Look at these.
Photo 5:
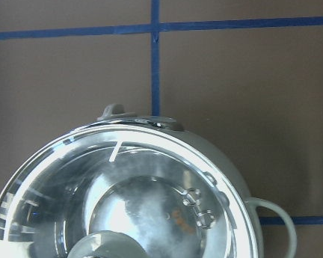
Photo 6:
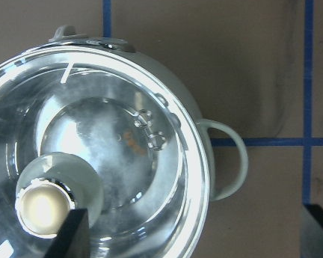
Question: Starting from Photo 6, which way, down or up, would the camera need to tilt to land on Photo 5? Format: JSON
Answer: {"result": "up"}

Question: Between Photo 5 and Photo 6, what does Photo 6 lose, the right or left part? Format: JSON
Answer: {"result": "left"}

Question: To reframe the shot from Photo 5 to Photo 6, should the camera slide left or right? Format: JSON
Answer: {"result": "right"}

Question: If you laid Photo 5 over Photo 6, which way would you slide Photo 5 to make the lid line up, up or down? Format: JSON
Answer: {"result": "up"}

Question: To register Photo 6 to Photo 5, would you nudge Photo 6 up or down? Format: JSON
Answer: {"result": "down"}

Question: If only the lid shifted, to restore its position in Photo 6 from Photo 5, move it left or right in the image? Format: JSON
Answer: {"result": "left"}

